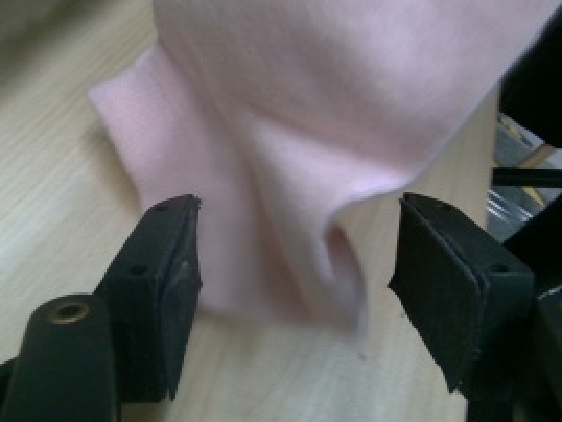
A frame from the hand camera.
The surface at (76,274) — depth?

112 mm

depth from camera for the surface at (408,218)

95 mm

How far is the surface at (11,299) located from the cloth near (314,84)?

86 mm

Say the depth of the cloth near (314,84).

100 mm

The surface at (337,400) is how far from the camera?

133 mm

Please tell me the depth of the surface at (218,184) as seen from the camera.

117 mm

